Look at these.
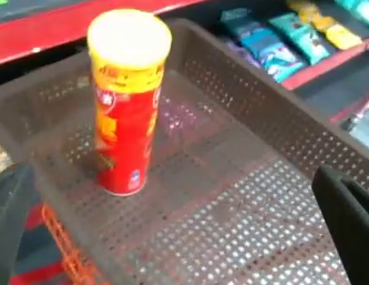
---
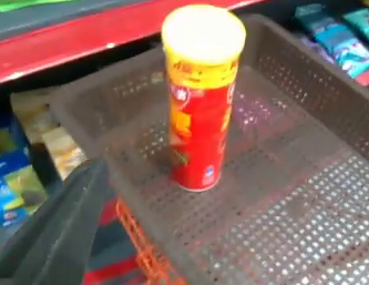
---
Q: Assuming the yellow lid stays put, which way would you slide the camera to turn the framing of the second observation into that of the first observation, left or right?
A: right
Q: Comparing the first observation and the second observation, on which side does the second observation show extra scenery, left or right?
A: left
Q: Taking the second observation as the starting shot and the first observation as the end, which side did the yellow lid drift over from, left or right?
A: right
